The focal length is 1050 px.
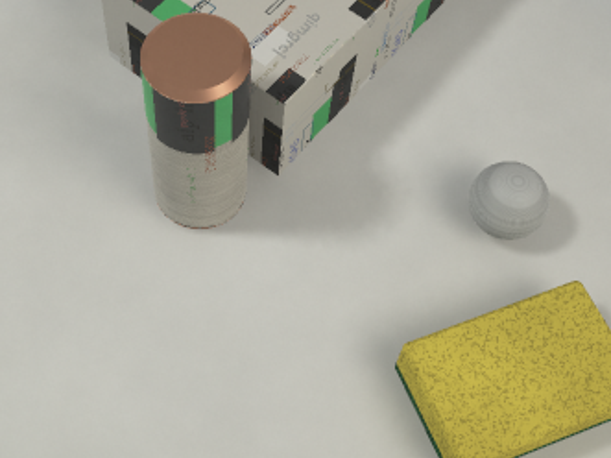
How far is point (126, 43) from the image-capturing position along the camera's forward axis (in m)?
0.620

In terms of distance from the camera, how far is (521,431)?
52.5 cm

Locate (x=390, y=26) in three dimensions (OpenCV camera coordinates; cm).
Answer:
(5.0, -11.9, 62.1)

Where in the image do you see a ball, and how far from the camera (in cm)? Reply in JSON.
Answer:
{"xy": [508, 200], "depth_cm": 57.3}

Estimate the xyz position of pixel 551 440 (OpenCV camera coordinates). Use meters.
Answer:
(0.121, 0.104, 0.542)

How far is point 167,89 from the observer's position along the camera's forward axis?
48.1 centimetres

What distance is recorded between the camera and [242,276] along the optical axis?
1.920 feet

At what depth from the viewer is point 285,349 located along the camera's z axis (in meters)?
0.567

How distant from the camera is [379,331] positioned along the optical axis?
1.890 ft

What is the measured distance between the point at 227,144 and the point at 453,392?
0.540 feet

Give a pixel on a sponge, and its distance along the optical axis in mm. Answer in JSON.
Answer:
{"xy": [517, 379], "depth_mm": 537}

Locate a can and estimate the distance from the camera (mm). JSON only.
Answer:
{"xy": [198, 117], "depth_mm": 492}

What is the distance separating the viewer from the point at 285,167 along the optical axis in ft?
2.022

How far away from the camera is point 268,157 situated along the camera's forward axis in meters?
0.607
